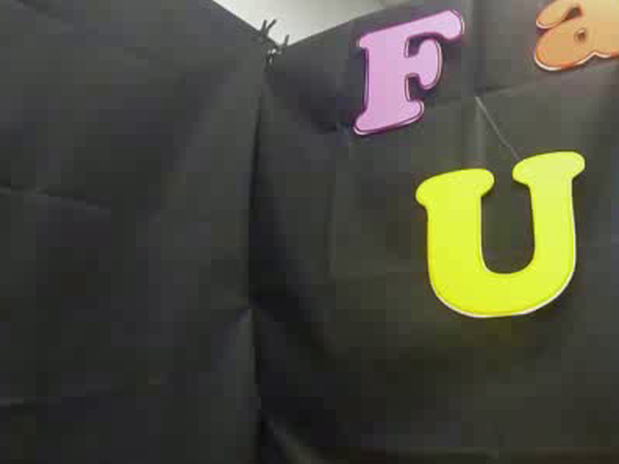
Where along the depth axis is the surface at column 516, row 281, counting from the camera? That's 80.4 cm.
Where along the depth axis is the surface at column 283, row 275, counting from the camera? That's 115.9 cm.
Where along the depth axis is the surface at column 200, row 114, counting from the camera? That's 120.7 cm.
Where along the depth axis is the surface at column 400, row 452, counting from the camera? That's 87.6 cm.
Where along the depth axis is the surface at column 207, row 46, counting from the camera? That's 123.5 cm.
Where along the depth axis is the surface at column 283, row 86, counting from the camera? That's 134.2 cm.
